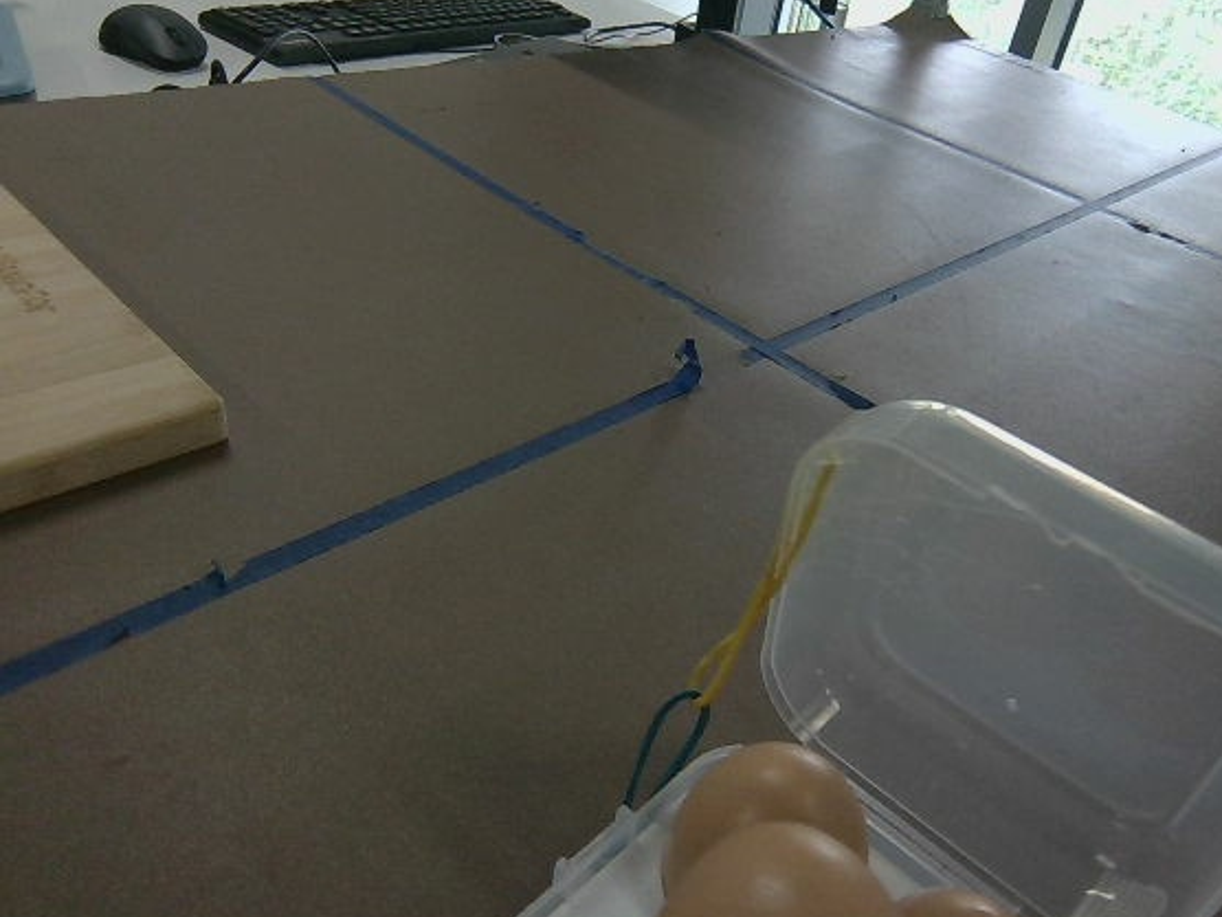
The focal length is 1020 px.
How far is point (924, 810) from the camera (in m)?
0.234
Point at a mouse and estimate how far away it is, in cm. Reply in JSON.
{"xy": [148, 34], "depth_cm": 90.5}
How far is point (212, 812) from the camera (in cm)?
24.8
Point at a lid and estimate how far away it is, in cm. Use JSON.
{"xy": [1086, 709], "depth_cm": 20.3}
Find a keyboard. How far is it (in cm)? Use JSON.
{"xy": [403, 23], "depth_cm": 110.2}
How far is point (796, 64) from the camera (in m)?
0.952
